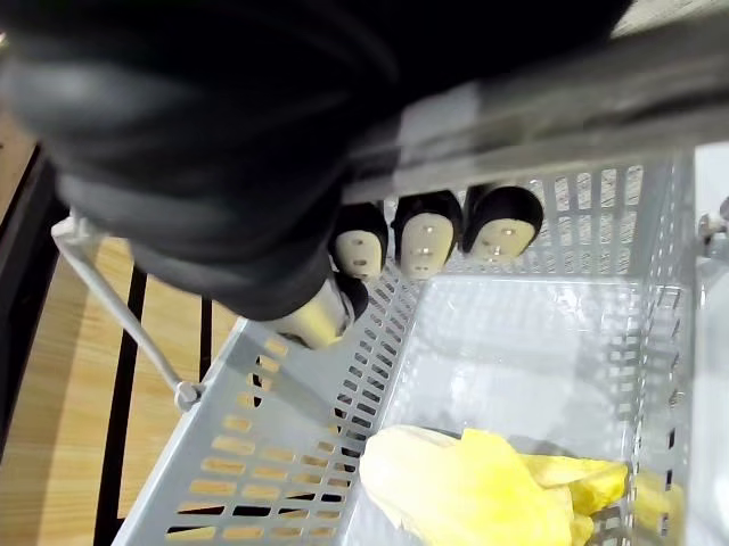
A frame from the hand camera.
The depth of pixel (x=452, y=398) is 31cm.
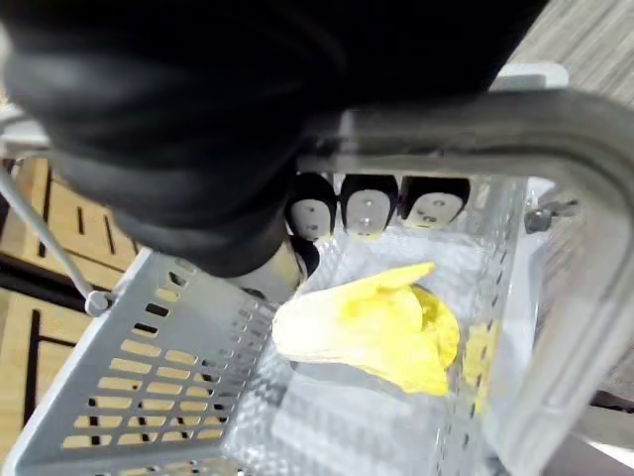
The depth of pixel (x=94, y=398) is 24cm.
